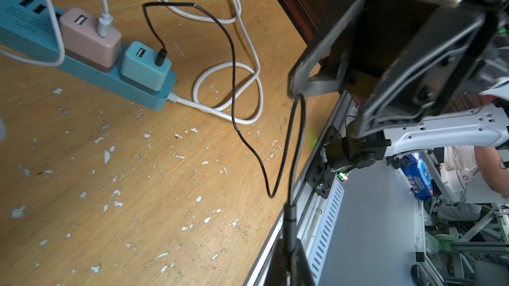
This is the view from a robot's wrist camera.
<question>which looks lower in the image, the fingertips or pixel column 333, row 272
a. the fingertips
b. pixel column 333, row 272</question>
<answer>b. pixel column 333, row 272</answer>
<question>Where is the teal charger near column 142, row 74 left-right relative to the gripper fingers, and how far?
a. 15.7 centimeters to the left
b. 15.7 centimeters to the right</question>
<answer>a. 15.7 centimeters to the left</answer>
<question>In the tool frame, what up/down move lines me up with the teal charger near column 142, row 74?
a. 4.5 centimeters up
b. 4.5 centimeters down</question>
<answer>a. 4.5 centimeters up</answer>
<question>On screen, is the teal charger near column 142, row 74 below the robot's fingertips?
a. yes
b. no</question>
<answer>b. no</answer>
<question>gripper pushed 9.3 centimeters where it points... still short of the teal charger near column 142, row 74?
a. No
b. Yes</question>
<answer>b. Yes</answer>
